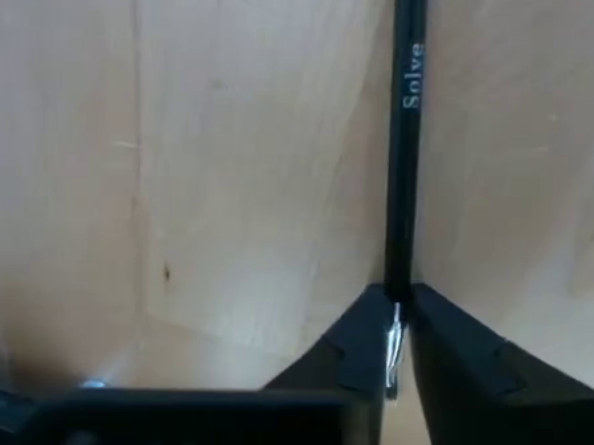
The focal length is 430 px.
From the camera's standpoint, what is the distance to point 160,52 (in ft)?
0.330

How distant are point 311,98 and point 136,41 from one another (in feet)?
0.137

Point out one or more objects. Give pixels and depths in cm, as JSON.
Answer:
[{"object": "black brush", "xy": [406, 143], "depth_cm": 8.6}]

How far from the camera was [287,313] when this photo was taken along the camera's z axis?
127 millimetres

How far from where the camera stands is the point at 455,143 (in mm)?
87

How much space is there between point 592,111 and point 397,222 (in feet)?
0.147

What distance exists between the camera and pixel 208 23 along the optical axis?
9.4cm

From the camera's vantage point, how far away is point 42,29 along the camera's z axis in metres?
0.106

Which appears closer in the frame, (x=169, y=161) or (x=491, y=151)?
(x=491, y=151)

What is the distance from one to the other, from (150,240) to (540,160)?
4.12 inches

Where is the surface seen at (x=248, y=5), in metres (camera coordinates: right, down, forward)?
(-0.010, -0.045, 0.090)

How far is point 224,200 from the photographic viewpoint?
11.5cm

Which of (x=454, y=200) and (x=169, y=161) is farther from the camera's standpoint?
(x=169, y=161)

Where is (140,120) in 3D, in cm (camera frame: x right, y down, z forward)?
(-3.8, -2.5, 11.1)

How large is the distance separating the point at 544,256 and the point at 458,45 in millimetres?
51

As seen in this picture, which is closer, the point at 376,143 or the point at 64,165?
the point at 376,143

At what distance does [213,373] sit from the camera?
0.488ft

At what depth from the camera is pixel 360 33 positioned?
0.086 meters
